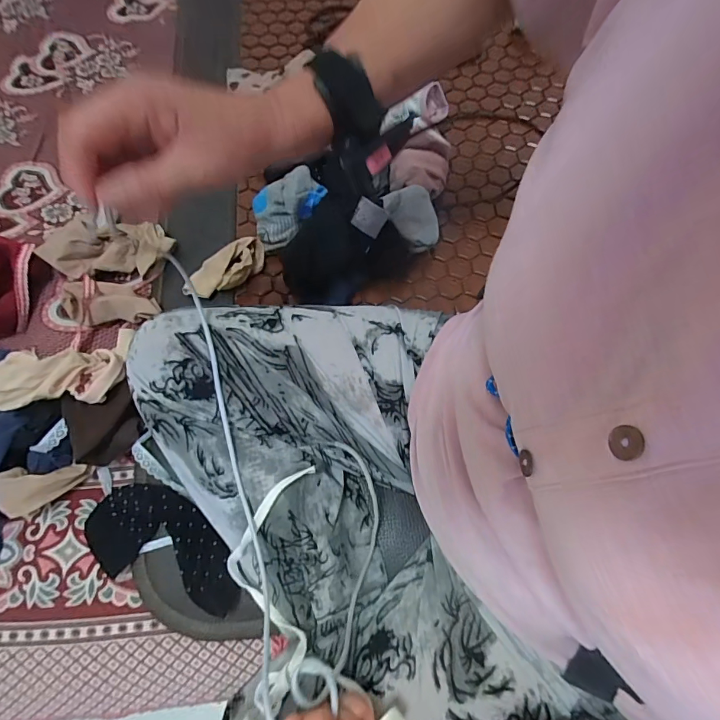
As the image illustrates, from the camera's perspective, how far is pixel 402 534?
0.450m

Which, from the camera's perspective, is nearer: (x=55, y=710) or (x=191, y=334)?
(x=191, y=334)

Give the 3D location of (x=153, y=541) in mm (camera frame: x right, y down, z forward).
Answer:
(-215, 190, 441)

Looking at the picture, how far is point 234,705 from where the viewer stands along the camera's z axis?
1.380ft

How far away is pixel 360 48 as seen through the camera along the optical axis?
0.288m

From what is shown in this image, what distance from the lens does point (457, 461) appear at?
278 mm

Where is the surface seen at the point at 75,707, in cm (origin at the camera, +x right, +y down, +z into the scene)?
(-28.8, 35.2, 43.0)

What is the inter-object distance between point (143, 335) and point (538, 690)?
432 mm

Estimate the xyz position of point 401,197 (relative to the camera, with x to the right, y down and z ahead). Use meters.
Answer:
(0.053, -0.208, 0.531)

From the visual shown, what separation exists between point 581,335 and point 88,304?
1.884ft

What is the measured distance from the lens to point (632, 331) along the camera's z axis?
15.0 centimetres

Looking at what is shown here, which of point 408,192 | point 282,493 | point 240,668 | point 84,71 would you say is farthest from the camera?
point 84,71

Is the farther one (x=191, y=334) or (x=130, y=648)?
(x=130, y=648)

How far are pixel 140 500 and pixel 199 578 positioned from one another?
0.098 meters

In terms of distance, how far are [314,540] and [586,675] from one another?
234mm

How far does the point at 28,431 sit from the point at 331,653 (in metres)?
0.404

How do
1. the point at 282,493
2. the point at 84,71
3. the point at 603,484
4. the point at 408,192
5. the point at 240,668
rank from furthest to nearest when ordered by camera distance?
the point at 84,71 > the point at 408,192 > the point at 240,668 > the point at 282,493 > the point at 603,484

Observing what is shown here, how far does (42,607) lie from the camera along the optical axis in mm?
445

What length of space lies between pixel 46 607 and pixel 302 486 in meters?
0.311

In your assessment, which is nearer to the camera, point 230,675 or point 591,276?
point 591,276

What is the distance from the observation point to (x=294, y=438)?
1.315 feet

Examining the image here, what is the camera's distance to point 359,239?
520 millimetres

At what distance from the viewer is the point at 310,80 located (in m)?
0.287
